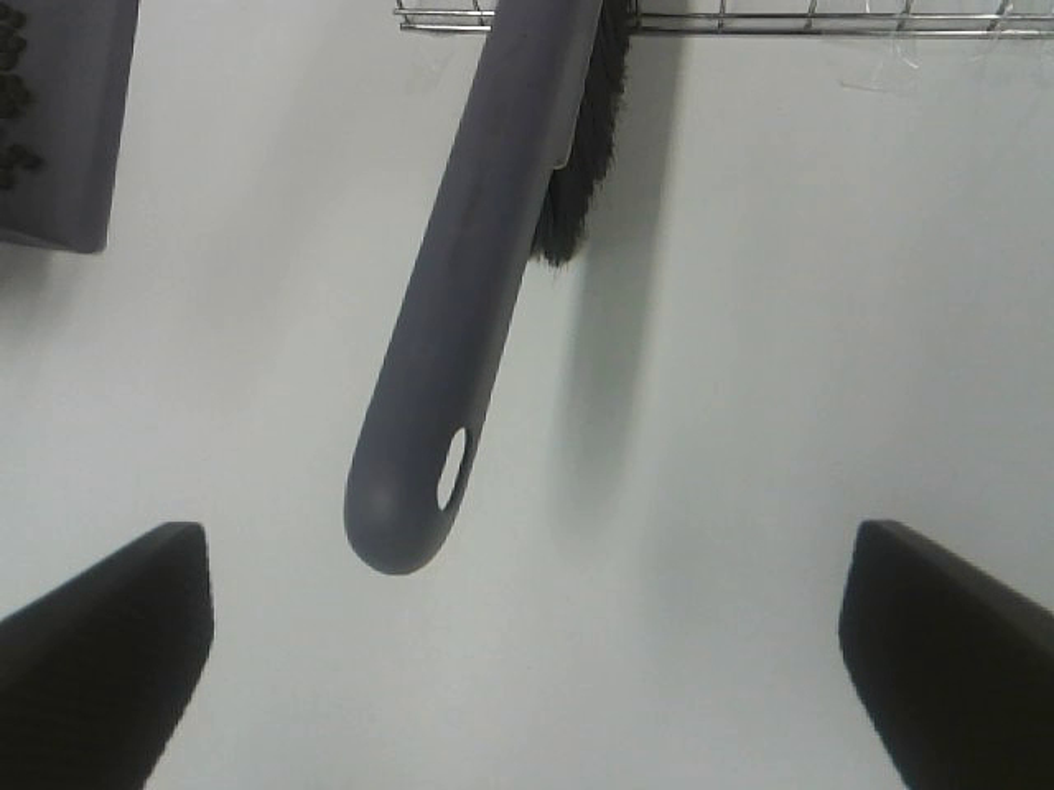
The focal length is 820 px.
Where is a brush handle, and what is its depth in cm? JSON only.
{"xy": [478, 265], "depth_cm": 21.7}
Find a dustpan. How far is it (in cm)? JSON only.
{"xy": [58, 114], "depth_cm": 41.4}
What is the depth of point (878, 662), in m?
0.111
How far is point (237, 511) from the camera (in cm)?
35.6
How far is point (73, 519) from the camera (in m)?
0.369
